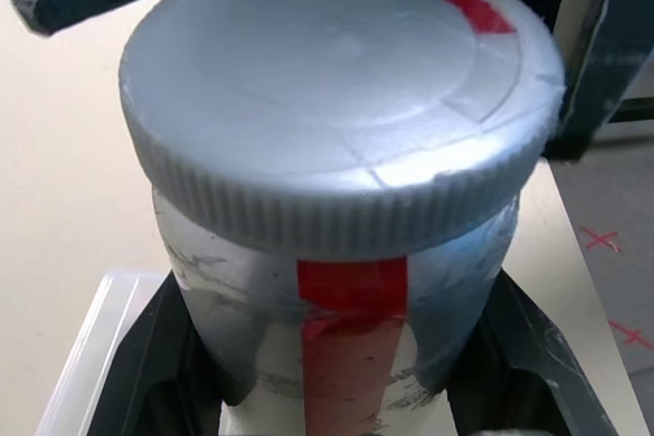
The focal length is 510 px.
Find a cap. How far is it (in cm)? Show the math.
Location: (338, 104)
Endpoints: (122, 106), (558, 106)
Apparent size = 558 − 122 = 436 px
Physical size ≈ 5.1 cm
Distance from the camera = focal length × physical size ÷ apparent size = 510 × 5.1 ÷ 436 = 6.0 cm
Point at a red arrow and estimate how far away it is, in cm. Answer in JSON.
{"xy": [486, 20], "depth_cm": 6.7}
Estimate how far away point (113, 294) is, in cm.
28.4
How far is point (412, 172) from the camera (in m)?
0.054
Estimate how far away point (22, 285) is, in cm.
29.1
